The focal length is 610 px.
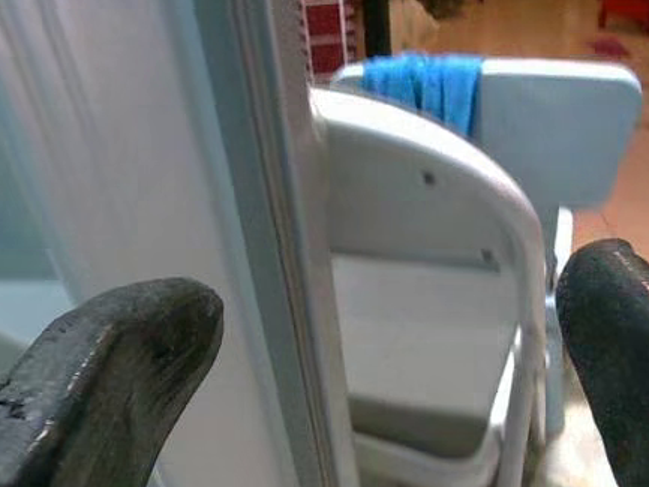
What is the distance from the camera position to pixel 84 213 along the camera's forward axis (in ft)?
0.77

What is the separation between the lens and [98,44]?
21.6 centimetres

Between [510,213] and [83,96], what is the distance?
239 mm

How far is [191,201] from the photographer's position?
10.41 inches

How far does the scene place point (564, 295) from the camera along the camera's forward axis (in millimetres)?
99

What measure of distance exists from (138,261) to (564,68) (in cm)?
54.5

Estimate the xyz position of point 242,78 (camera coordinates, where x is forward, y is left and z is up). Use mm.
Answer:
(235, 32, 63)

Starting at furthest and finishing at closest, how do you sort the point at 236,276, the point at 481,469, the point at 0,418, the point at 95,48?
the point at 481,469 > the point at 236,276 > the point at 95,48 > the point at 0,418

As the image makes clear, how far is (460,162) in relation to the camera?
0.33 meters

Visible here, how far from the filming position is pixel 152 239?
0.852 feet

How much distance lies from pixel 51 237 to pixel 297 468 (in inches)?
8.92

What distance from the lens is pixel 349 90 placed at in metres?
0.73

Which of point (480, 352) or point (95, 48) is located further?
point (480, 352)

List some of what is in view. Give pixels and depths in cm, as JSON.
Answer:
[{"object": "blue cloth", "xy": [427, 87], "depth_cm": 67.1}]

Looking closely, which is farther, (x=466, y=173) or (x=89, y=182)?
(x=466, y=173)

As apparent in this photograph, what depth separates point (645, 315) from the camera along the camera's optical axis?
77 mm

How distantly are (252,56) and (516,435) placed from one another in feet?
1.34

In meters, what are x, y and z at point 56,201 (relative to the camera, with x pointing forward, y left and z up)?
(0.226, 0.100, 0.016)
